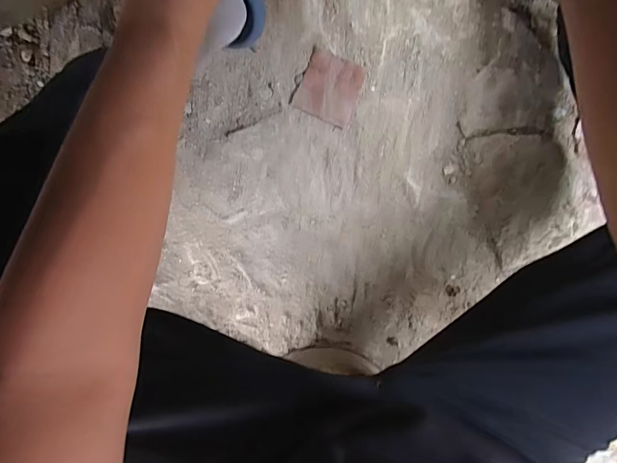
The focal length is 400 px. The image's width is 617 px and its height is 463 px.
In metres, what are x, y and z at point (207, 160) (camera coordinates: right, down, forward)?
(-0.129, -0.091, 0.510)

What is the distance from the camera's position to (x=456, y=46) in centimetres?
51.9

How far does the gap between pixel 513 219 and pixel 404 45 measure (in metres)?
0.280

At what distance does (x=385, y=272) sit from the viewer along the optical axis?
0.578 m

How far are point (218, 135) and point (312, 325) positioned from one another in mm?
290

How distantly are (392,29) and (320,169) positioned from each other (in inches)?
7.68

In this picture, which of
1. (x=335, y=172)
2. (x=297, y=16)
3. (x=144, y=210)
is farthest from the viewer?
(x=335, y=172)

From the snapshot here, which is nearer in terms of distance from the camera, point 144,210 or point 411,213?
point 144,210

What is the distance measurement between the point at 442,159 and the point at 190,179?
0.340 metres

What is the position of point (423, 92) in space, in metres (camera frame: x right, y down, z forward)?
(0.151, -0.183, 0.527)

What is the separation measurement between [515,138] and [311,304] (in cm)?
35.6

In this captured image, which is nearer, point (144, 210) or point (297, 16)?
point (144, 210)

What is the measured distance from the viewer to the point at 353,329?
584 millimetres

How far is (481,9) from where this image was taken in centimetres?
51.9

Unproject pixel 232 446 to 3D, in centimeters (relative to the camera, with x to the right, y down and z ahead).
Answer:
(-6.2, 17.7, 32.8)

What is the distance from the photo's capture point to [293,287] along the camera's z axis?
56.1 cm

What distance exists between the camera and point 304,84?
1.679 ft

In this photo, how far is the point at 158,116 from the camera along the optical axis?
0.224 metres

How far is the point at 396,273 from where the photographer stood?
0.579m

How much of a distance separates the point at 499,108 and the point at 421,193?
0.147m

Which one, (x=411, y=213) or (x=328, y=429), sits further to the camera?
(x=411, y=213)

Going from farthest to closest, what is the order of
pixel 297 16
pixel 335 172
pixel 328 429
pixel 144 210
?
pixel 335 172, pixel 297 16, pixel 328 429, pixel 144 210

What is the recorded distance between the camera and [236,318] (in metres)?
0.561
